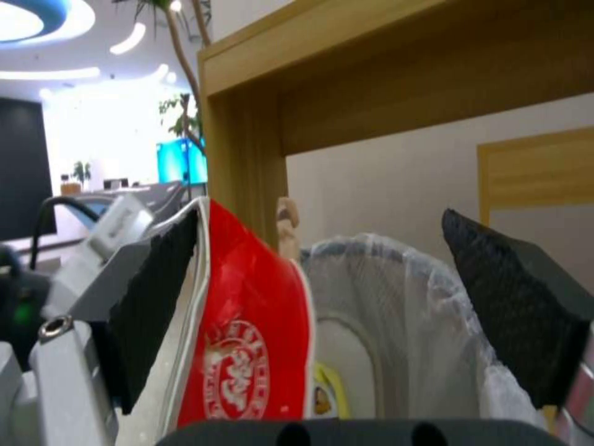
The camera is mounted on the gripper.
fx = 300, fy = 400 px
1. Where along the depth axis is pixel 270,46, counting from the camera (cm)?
77.2 cm
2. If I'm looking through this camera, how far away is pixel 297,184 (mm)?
1509 mm
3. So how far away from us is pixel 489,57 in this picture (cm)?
83.7 cm
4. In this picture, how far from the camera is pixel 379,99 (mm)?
1014 mm
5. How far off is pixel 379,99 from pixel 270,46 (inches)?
16.7 in
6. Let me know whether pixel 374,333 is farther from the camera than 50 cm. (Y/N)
N
